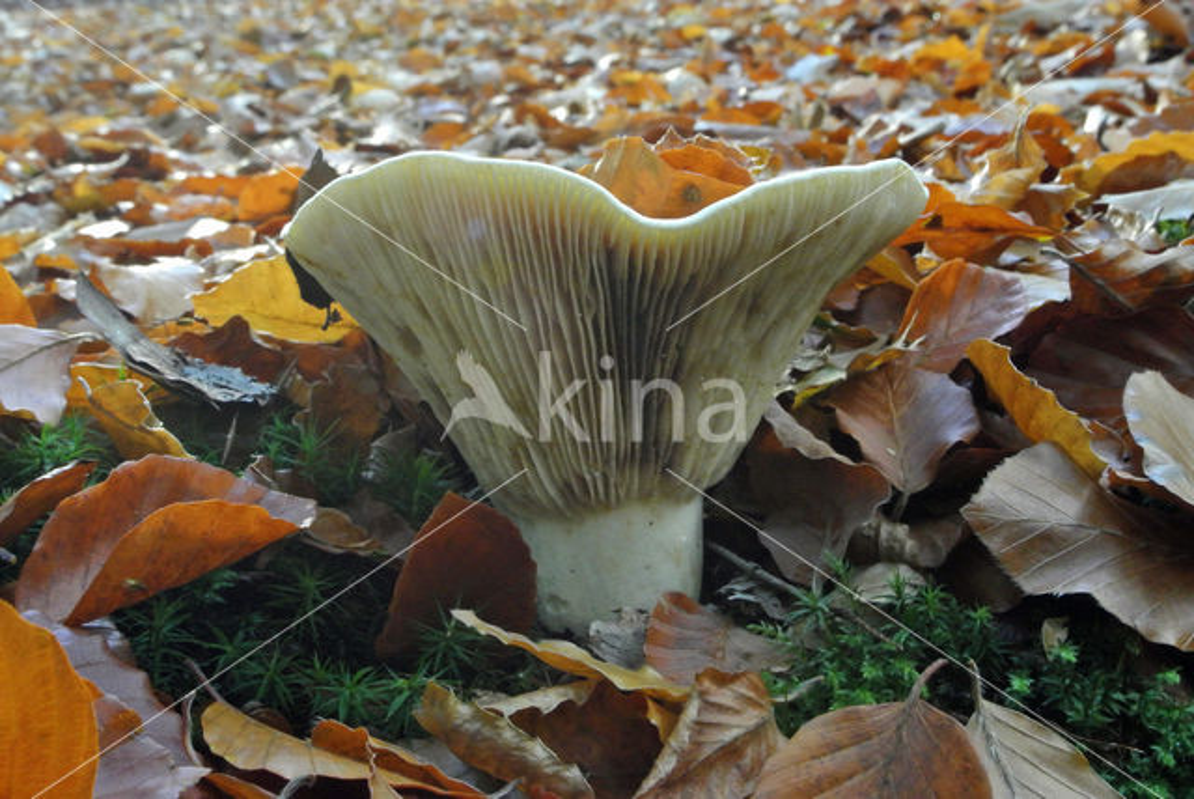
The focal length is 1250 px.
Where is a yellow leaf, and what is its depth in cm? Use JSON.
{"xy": [269, 305], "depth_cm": 33.5}
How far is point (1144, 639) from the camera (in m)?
0.252
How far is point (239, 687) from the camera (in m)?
0.262
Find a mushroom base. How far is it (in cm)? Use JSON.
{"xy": [614, 559], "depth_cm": 29.1}
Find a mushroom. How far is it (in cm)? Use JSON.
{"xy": [594, 338], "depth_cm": 25.8}
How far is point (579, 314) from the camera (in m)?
0.254
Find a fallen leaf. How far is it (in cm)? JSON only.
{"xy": [148, 534], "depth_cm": 24.5}
